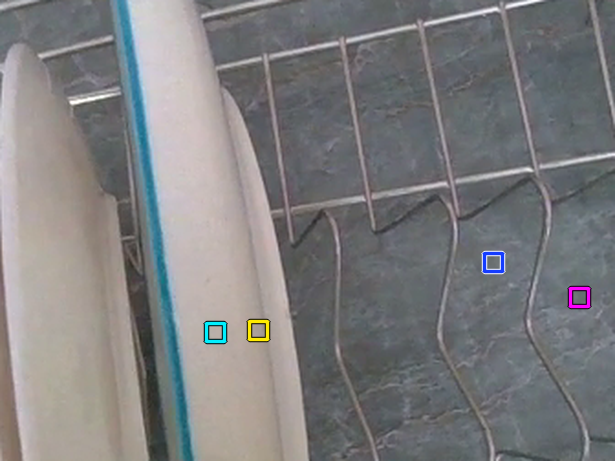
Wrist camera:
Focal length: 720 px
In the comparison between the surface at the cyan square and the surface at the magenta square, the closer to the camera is the surface at the cyan square.
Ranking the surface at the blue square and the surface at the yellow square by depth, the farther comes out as the surface at the blue square.
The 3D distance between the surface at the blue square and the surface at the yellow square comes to 208 mm.
